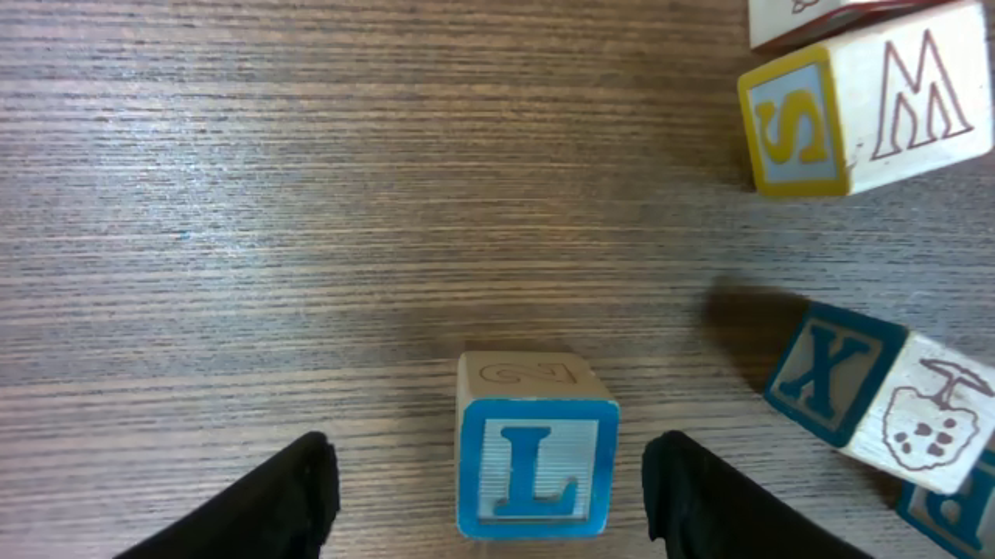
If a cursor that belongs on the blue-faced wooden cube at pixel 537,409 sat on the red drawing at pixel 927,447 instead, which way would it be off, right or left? Right.
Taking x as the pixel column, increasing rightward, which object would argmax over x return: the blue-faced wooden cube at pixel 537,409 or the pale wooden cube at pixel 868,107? The pale wooden cube.
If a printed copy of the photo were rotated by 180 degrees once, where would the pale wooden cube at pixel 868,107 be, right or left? Left.
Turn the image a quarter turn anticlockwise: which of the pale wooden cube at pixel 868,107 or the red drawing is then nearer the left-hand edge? The pale wooden cube.
